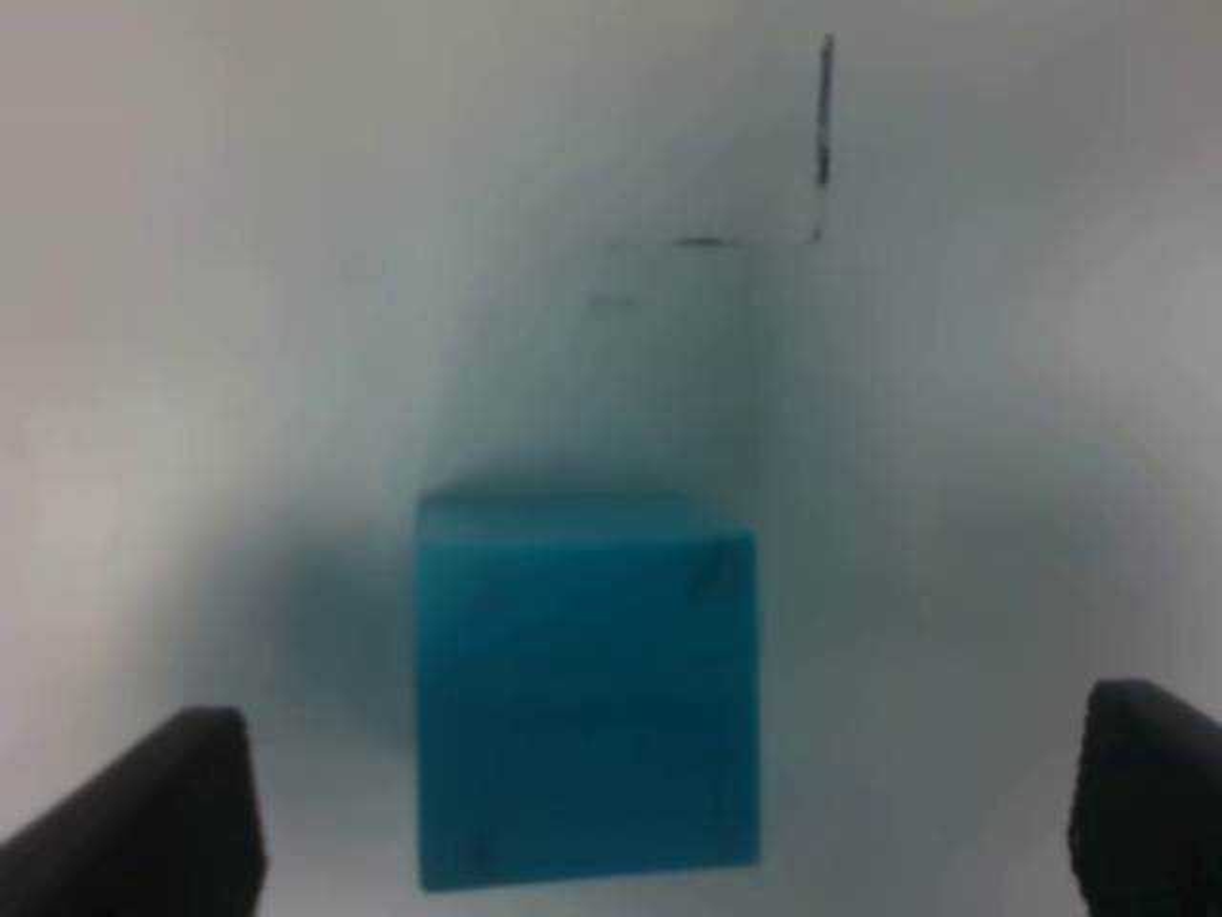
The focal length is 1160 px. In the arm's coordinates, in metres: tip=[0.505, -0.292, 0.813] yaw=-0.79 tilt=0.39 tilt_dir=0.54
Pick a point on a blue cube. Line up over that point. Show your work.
Blue cube: pixel (585, 688)
Where the gripper would land: (630, 735)
Offset right in the picture ≈ -0.005 m
Offset up in the picture ≈ 0.005 m
Picture right, in the arm's axes = (cos(yaw), sin(yaw)) = (cos(-0.79), sin(-0.79)) = (0.704, -0.710)
Picture up, in the arm's axes = (-sin(yaw), cos(yaw)) = (0.710, 0.704)
Move = offset right · picture right + offset up · picture up = -0.005 · (0.704, -0.710) + 0.005 · (0.710, 0.704) = (0.000, 0.007) m
Target = tip + move = (0.505, -0.292) + (0.000, 0.007) = (0.505, -0.285) m
Distance to move = √(0.000² + 0.007²) = 0.007 m
Lined up already (within 0.02 m)? 0.007 < 0.02, so yes
